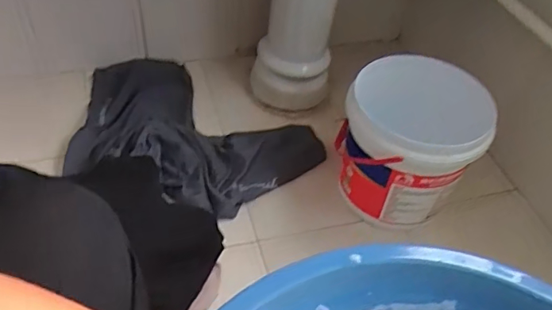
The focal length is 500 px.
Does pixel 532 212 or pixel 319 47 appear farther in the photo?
pixel 319 47

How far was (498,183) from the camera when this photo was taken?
1137 millimetres

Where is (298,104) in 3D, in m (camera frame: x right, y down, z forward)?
(0.055, -0.126, 1.238)

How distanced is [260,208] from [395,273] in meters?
0.565

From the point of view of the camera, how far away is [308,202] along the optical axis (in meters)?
1.052

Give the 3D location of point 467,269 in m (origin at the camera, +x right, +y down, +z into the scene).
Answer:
(0.183, 0.109, 0.482)

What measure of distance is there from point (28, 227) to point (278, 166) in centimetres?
74.5

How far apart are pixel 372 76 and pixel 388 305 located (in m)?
0.568

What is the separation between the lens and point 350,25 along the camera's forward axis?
58.07 inches

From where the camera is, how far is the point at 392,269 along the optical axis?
48.5 cm

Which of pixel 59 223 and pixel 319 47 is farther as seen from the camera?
pixel 319 47

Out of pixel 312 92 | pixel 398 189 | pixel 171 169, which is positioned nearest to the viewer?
pixel 398 189

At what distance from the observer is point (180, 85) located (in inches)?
50.93

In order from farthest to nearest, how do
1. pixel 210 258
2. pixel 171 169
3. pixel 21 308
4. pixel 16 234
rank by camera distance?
pixel 171 169, pixel 210 258, pixel 16 234, pixel 21 308

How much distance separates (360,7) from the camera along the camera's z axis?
1.414 m

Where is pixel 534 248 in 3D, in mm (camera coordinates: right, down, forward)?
(538, 195, 1054)

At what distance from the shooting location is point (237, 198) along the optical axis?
101.1 centimetres

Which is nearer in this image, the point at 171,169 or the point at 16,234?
the point at 16,234

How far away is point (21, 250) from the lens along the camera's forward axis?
36.9 centimetres

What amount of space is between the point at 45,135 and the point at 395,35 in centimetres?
106.5

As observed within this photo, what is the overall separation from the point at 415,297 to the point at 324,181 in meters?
0.602

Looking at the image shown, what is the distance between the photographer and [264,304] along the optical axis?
1.442 ft

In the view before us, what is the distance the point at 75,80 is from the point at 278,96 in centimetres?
53.1
